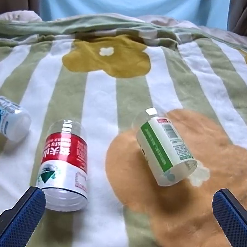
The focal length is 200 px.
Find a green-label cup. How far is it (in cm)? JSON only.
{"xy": [165, 149], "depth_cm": 26.1}
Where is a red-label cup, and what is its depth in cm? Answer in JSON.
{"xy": [64, 165], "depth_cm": 22.7}
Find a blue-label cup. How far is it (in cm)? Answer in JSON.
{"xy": [7, 118], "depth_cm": 28.8}
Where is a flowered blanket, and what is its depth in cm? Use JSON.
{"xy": [104, 245], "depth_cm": 21.2}
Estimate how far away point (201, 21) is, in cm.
103.5
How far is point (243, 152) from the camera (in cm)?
32.9
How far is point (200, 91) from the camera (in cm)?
46.0
